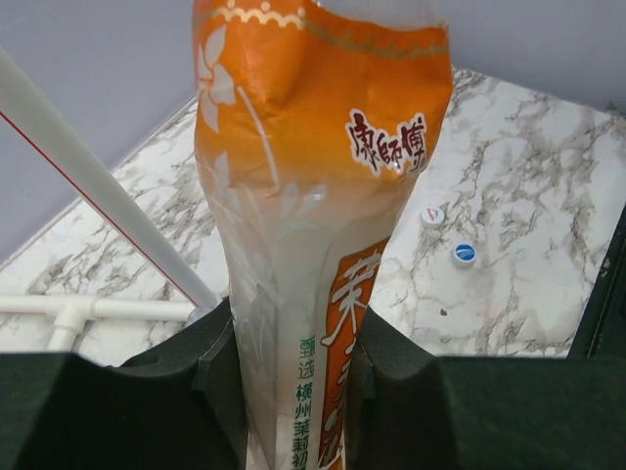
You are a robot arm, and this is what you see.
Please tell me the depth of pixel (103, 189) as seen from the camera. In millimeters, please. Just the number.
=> 257
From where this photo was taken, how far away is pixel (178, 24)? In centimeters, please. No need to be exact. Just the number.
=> 65
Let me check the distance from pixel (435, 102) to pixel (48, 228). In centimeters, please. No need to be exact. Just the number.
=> 69
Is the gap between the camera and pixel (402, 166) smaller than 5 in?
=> yep
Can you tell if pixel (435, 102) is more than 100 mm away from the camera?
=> nope
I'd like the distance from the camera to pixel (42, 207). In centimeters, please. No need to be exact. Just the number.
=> 59
